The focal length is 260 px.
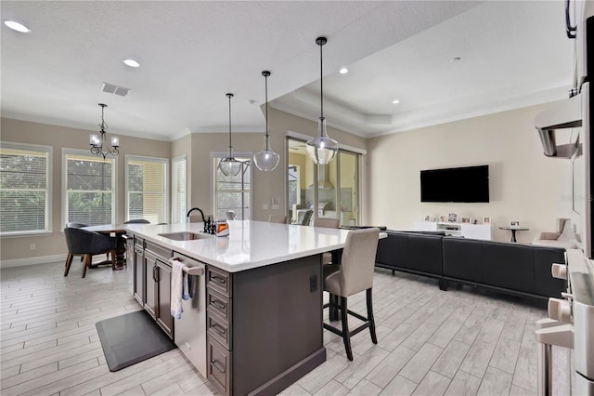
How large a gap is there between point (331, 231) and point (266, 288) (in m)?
1.40

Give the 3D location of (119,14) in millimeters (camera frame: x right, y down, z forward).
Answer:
(-1488, -1535, 2193)

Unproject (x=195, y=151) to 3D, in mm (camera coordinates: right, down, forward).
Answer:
(-2229, -1008, 5746)

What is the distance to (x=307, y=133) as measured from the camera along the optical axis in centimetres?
598

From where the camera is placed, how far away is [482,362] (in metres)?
2.05

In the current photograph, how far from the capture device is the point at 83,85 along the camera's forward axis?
3.63 meters

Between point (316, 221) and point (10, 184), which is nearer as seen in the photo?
point (316, 221)

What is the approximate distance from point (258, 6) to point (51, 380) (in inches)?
126

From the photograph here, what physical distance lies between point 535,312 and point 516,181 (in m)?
3.36

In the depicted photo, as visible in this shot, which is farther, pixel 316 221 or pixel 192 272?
pixel 316 221

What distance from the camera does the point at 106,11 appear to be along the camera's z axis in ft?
7.09

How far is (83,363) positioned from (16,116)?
531 centimetres

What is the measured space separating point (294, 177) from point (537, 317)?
4628 millimetres

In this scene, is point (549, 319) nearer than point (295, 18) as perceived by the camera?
Yes

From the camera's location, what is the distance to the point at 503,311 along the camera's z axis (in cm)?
291

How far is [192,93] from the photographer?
3904 mm

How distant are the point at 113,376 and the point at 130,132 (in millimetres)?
5655

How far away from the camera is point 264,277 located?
1.68 m

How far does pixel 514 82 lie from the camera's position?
4914mm

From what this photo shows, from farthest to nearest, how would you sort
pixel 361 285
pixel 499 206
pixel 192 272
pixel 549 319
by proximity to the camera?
pixel 499 206 → pixel 361 285 → pixel 192 272 → pixel 549 319

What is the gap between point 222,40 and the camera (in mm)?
2572

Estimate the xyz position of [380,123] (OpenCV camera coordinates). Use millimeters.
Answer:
(2160, -1943, 6812)

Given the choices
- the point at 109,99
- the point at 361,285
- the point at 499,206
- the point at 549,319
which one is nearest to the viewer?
the point at 549,319
